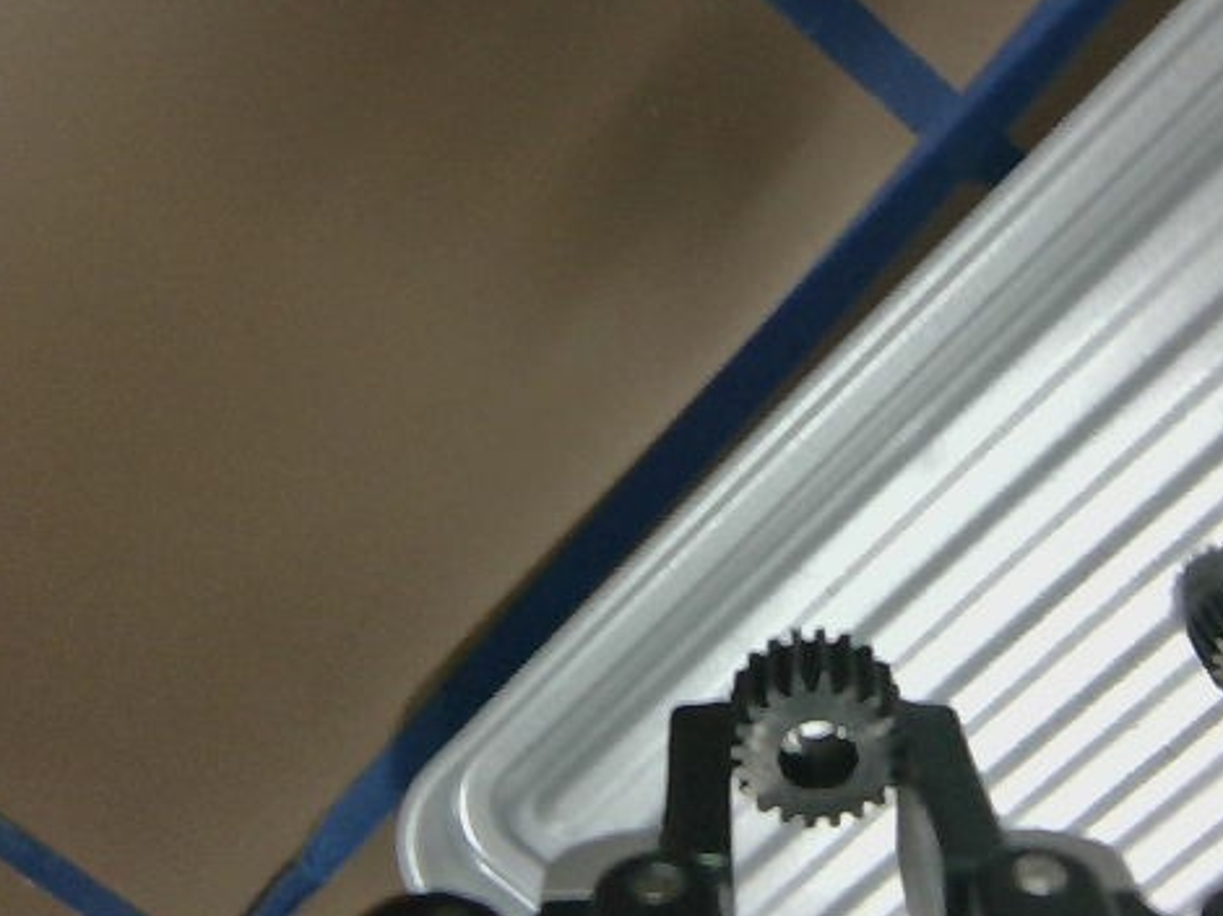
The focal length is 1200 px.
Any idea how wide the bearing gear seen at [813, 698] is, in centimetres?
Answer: 1.9 centimetres.
